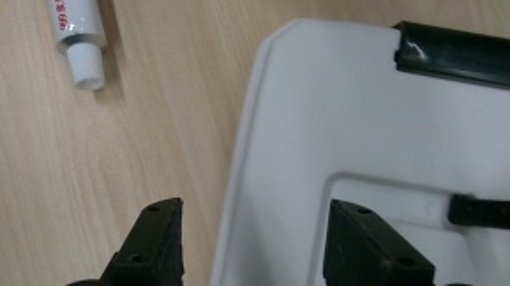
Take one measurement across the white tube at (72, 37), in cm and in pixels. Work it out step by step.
Physical span ~ 1.9 cm
Edge pixels: (57, 41), (102, 31)
Span in the image = sqrt((102 - 57)**2 + (41 - 31)**2) = 46 px
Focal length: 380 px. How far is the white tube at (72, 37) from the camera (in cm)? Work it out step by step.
Depth = focal length * physical span / span in the image = 380 * 1.9 / 46 = 15.7 cm
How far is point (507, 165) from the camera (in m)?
0.155
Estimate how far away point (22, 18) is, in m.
0.184
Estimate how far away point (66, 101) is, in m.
0.183
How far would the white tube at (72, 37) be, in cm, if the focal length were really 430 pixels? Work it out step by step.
Depth = focal length * physical span / span in the image = 430 * 1.9 / 46 = 17.8 cm
